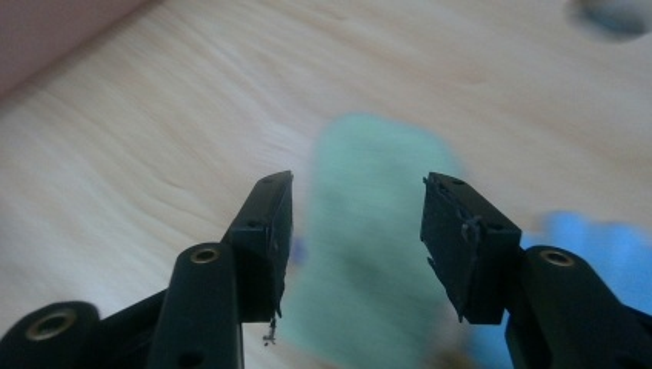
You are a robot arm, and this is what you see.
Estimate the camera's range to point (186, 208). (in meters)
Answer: ~0.169 meters.
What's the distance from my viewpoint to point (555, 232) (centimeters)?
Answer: ~14.9 centimeters.
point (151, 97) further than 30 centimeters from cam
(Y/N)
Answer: N.
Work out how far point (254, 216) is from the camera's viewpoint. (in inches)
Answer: ~3.1 inches.
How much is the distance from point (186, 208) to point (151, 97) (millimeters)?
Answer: ~81 millimeters.
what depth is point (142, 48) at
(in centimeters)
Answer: ~22.0 centimeters.
